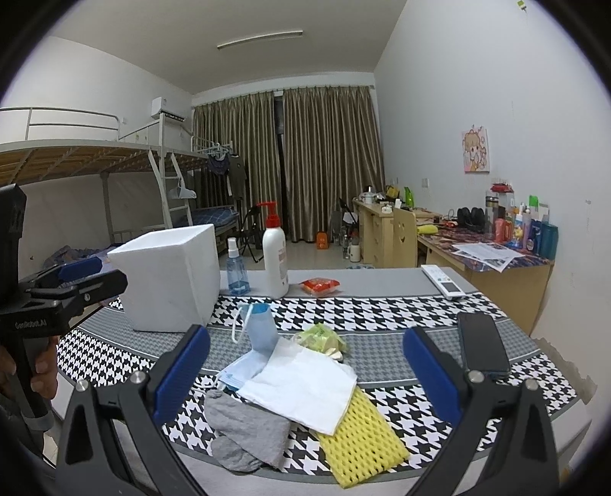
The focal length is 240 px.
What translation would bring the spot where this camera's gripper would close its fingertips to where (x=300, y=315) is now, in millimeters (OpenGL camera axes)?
(-11, -65, -291)

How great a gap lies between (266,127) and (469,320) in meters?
4.053

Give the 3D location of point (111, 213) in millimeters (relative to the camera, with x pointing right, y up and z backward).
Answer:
(-2286, 545, -2004)

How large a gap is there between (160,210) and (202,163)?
0.955 meters

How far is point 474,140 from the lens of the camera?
1.081m

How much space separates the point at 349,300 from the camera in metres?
0.466

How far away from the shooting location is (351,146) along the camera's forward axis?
3.490m

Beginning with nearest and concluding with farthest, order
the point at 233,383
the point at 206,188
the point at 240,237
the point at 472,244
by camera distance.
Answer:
the point at 233,383 < the point at 472,244 < the point at 240,237 < the point at 206,188

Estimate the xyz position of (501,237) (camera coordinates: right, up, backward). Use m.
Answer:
(0.937, 0.111, -0.830)

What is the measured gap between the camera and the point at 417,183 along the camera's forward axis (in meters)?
2.233

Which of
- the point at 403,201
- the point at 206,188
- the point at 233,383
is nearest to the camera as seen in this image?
the point at 233,383

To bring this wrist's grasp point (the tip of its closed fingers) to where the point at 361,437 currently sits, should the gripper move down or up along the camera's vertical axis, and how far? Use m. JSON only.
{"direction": "down", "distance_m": 0.129}

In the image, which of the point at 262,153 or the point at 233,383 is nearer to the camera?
the point at 233,383

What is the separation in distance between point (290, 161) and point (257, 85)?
1.640 metres

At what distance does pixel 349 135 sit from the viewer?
3436 millimetres

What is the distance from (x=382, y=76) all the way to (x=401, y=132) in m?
1.282

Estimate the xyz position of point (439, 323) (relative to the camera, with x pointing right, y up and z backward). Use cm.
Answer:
(23.2, -11.1, -35.1)

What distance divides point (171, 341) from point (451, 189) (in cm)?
195.0

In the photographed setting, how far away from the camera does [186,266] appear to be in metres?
0.328

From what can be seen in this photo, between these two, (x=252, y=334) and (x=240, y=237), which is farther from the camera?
(x=240, y=237)

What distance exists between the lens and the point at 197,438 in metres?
0.172

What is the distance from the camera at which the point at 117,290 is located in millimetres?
132

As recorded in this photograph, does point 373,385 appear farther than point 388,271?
No

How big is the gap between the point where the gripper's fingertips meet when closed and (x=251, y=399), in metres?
0.149

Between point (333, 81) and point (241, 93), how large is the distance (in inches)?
64.44

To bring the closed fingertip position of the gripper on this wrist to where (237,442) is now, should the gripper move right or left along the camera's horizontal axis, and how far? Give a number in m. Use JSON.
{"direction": "left", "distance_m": 0.065}

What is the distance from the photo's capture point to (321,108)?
130.47 inches
